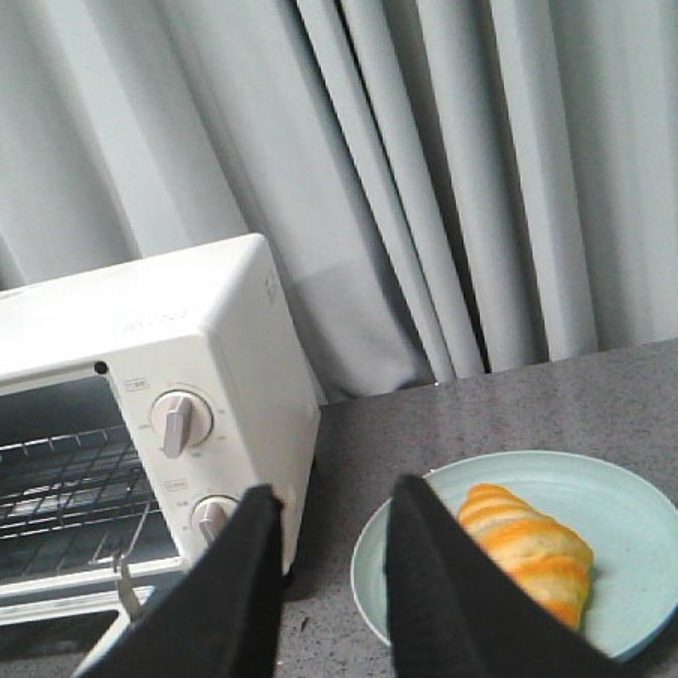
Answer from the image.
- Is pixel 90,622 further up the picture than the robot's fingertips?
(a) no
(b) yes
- a
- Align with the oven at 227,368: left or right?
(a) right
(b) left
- b
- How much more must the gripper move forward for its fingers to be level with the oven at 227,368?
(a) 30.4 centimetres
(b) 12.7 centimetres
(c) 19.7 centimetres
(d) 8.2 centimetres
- a
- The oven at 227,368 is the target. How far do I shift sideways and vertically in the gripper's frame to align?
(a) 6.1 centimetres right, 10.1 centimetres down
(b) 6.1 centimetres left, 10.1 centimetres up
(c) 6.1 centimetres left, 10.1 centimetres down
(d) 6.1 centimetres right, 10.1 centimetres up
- c
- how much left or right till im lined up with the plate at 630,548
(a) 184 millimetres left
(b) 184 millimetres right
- b
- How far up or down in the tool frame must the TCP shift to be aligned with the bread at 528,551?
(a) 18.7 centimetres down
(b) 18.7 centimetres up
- a
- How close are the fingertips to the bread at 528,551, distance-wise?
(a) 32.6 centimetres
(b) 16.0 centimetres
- a
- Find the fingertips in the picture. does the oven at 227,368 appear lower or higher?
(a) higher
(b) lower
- a
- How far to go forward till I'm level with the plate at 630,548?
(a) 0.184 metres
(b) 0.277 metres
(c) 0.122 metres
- b
